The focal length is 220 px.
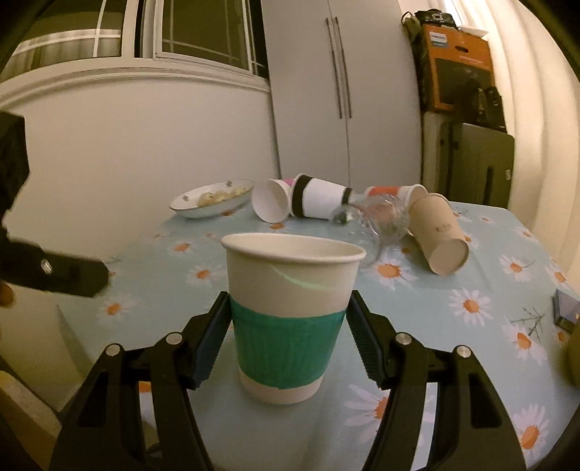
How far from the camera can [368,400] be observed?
0.112m

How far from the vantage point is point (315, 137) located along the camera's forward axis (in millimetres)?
1406

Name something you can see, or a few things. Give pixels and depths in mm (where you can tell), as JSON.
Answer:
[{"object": "small dark box", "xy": [566, 312]}, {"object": "green band", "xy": [286, 319]}, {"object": "glass", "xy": [377, 217]}, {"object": "daisy tablecloth", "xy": [435, 308], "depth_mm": 168}]

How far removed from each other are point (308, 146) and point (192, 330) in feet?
5.089

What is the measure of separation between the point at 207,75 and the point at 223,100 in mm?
183

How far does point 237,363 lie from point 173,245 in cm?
26.5

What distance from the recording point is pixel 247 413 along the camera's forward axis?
0.371 ft

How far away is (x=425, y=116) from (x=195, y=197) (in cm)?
137.4

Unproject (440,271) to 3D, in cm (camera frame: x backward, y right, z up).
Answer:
(-20.4, 17.1, -3.4)

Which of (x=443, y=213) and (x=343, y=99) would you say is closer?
(x=443, y=213)

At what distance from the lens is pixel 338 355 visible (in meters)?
0.149

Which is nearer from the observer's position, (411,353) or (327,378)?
(411,353)

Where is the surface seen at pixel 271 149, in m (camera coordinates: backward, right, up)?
(-1.520, -0.114, 0.663)

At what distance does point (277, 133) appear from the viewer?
1478 mm

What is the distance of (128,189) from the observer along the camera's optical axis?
0.581m

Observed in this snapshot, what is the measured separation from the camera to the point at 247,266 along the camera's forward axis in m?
0.087

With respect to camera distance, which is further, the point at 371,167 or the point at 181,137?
the point at 371,167

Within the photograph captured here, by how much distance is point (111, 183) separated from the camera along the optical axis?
0.513 metres
